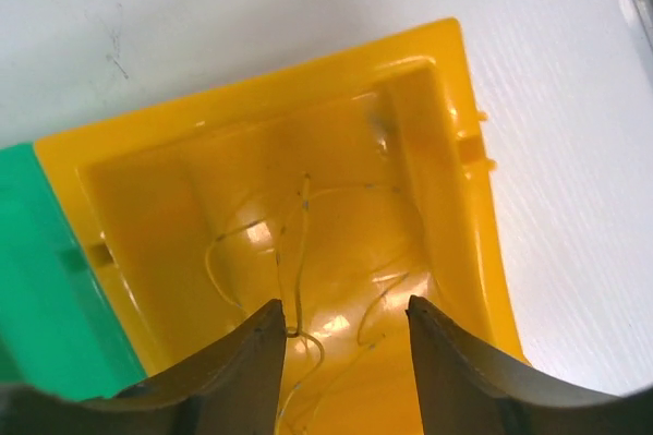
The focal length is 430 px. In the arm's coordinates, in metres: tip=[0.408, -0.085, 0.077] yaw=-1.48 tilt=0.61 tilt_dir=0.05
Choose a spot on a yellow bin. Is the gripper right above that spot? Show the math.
Yellow bin: pixel (321, 184)
Spot straight below the gripper: (344, 260)
Error right in the picture: about -0.010 m
Error up in the picture: about 0.036 m
Picture right, in the arm's axes = (cos(yaw), sin(yaw)) = (cos(-1.48), sin(-1.48)) = (0.091, -0.996)
Picture up, in the arm's axes = (-sin(yaw), cos(yaw)) = (0.996, 0.091)
Move = error right * picture right + error up * picture up = -0.010 * (0.091, -0.996) + 0.036 * (0.996, 0.091) = (0.035, 0.013) m
New position = tip + move = (0.408, -0.085) + (0.035, 0.013) = (0.443, -0.072) m
Length of the move = sqrt(0.035^2 + 0.013^2) = 0.037 m
Lined up (within 0.02 m)? 0.037 >= 0.02, so no
